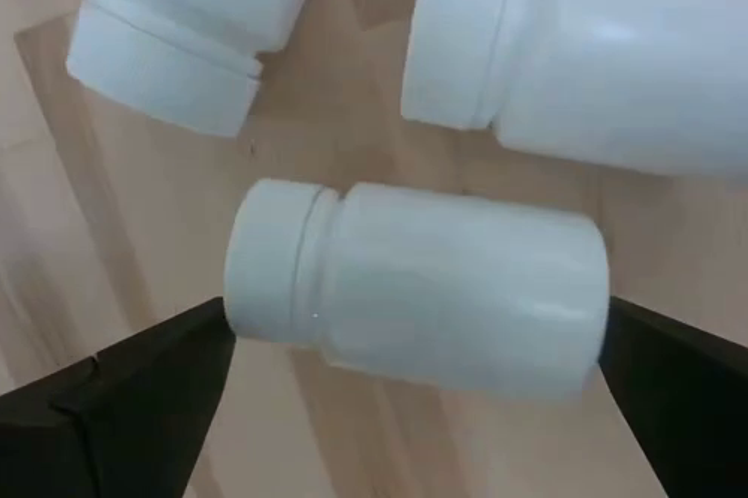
End to end, the bottle at 442,289 spans about 7.1 centimeters.
